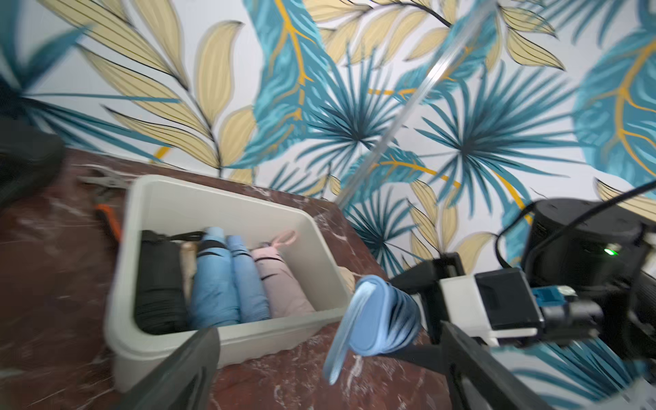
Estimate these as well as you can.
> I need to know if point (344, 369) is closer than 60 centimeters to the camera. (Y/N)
Y
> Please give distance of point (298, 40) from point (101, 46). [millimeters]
~372 millimeters
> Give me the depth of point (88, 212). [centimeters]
~36.5 centimeters
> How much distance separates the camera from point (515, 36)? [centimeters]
~70.3 centimeters
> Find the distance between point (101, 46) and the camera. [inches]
~15.4 inches
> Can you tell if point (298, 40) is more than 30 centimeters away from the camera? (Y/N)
Y
